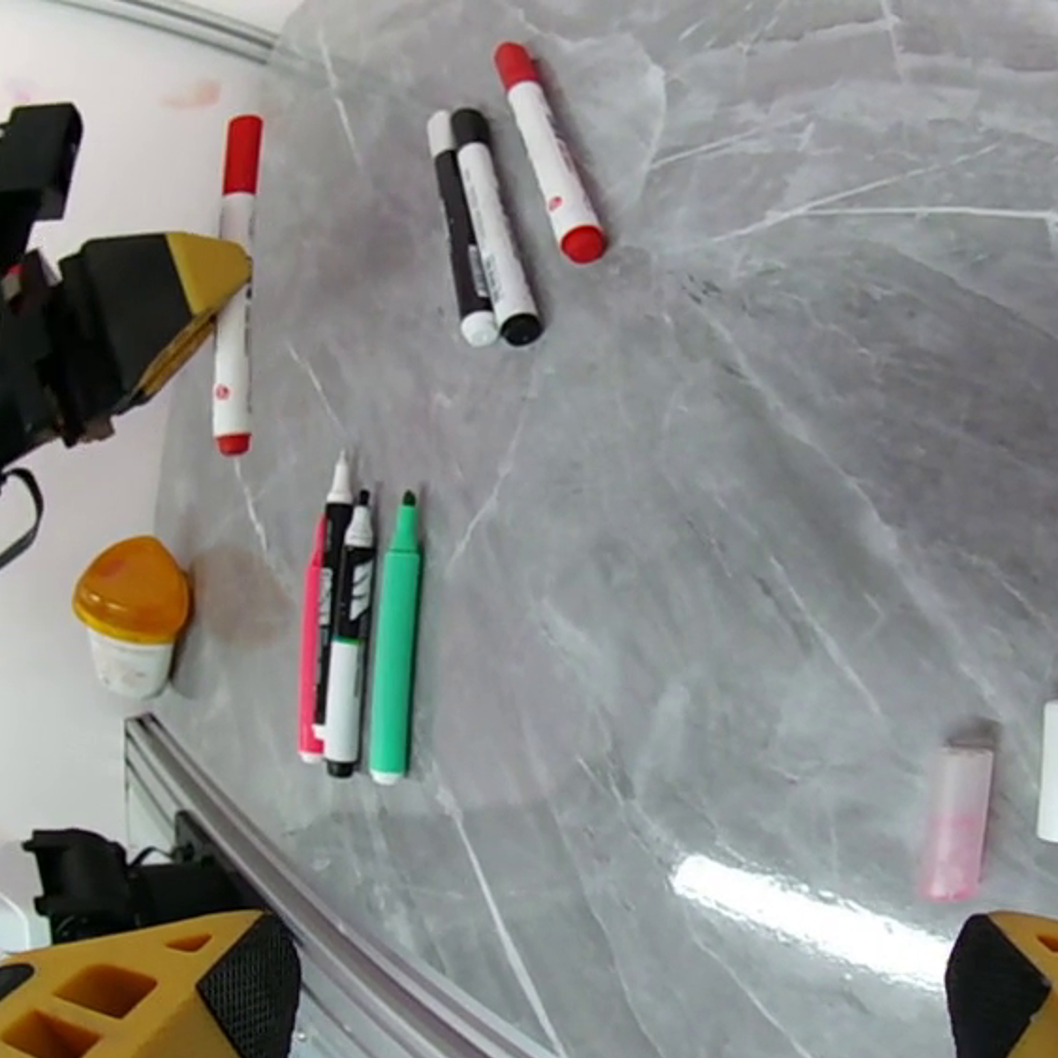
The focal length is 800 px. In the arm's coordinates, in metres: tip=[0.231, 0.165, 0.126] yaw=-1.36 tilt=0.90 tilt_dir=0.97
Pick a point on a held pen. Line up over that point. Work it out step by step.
Held pen: pixel (233, 357)
Spot straight below the gripper: (931, 826)
Offset right in the picture: about -0.212 m
Offset up in the picture: about 0.153 m
Picture right, in the arm's axes = (cos(yaw), sin(yaw)) = (cos(-1.36), sin(-1.36)) = (0.209, -0.978)
Picture up, in the arm's axes = (-sin(yaw), cos(yaw)) = (0.978, 0.209)
Move = offset right * picture right + offset up * picture up = -0.212 * (0.209, -0.978) + 0.153 * (0.978, 0.209) = (0.105, 0.239) m
New position = tip + move = (0.231, 0.165) + (0.105, 0.239) = (0.336, 0.404) m
Distance to move = sqrt(0.105^2 + 0.239^2) = 0.261 m
Lined up already (within 0.02 m)? 0.261 >= 0.02, so no
